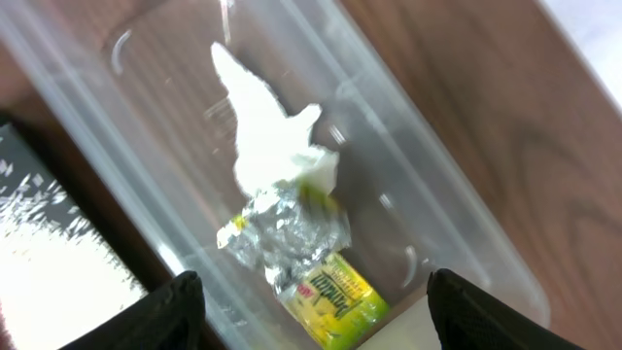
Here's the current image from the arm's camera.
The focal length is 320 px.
Which is closest to the camera between the spot at [249, 236] and the spot at [367, 231]?
(A) the spot at [249, 236] (B) the spot at [367, 231]
A
From the camera's point of view, is the spot at [248, 21] more than 20 centimeters away?
(A) No (B) Yes
B
What's the z-distance of the spot at [399, 272] from the camera?
(A) 13.9 centimeters (B) 45.4 centimeters (C) 25.1 centimeters
C
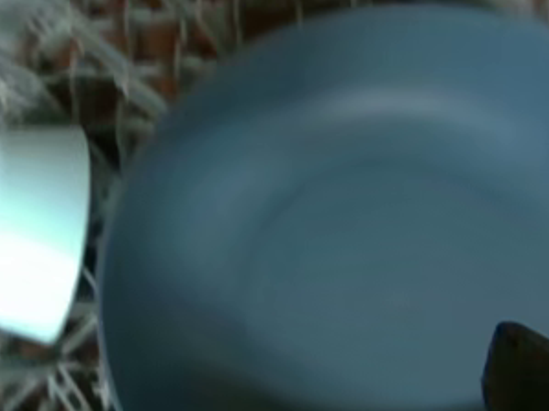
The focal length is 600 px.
Which is closest to the camera between the spot at [136, 37] and the spot at [300, 202]?
(A) the spot at [300, 202] (B) the spot at [136, 37]
A
From the camera's point of view, is the spot at [57, 167] more than 40 centimeters away?
(A) Yes (B) No
B
What's the z-distance of the spot at [470, 54] from the camera?
(A) 22.7 centimeters (B) 10.9 centimeters (C) 47.4 centimeters (D) 99.0 centimeters
A
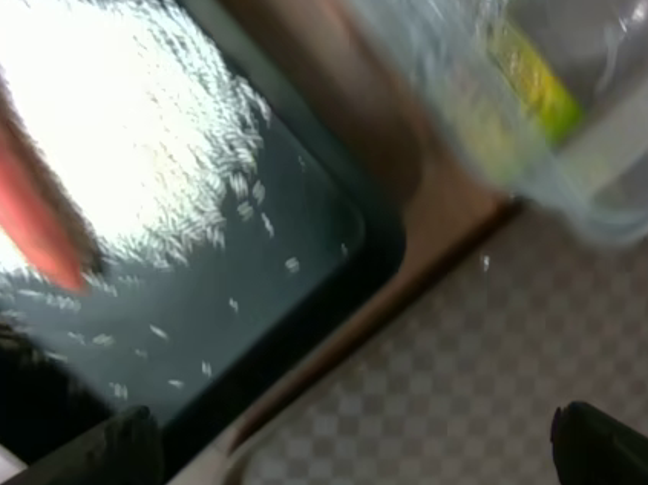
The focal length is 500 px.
From the camera's point of view, is the spot at [291, 441] more than 10 centimeters away?
(A) No (B) Yes
B
What's the z-distance of the spot at [157, 380] from the camera?
(A) 24.9 centimeters (B) 184.1 centimeters (C) 94.5 centimeters (D) 48.5 centimeters
A
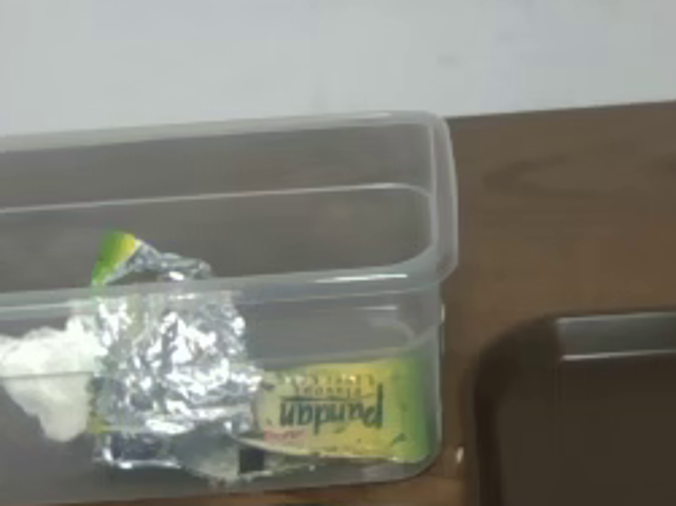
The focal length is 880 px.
From the camera's point of view, is the spot at [618, 28] more than 30 centimeters away?
(A) No (B) Yes
B
What's the z-distance of the spot at [36, 437] from the camera?
(A) 33.0 centimeters (B) 67.4 centimeters
A
